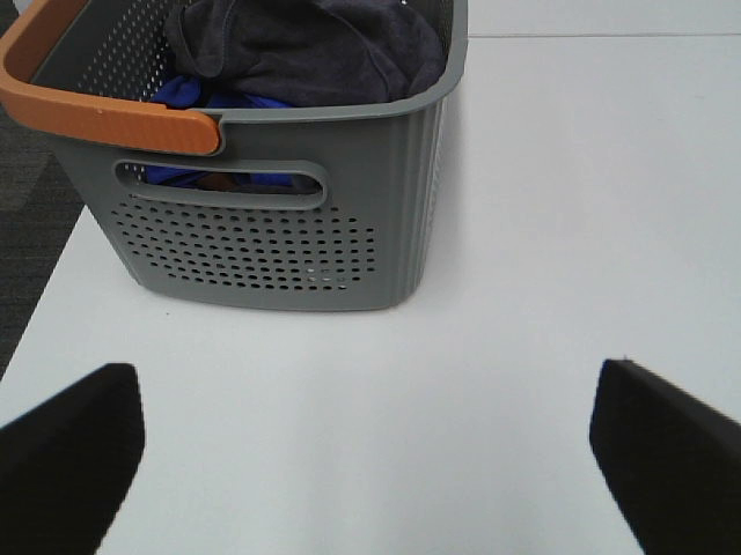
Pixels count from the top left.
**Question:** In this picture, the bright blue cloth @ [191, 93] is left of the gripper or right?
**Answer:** left

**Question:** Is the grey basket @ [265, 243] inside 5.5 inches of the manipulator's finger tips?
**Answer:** no

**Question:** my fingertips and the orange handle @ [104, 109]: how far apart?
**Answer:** 9.0 inches

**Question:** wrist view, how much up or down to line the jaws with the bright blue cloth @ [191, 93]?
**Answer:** 1.0 inches up

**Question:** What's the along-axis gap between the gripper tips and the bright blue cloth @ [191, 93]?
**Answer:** 16.4 inches

